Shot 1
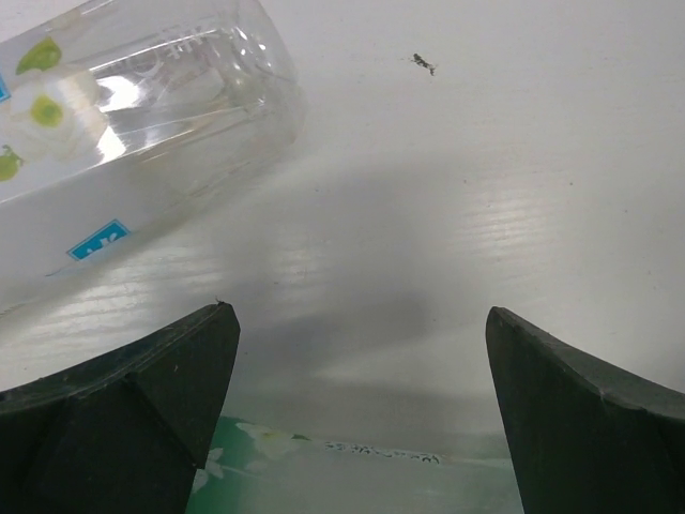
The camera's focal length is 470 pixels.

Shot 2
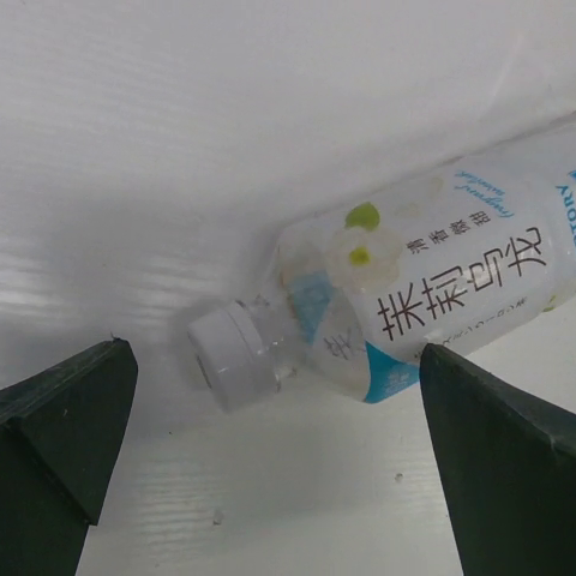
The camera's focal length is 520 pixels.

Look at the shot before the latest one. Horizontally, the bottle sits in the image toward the left.
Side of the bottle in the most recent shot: right.
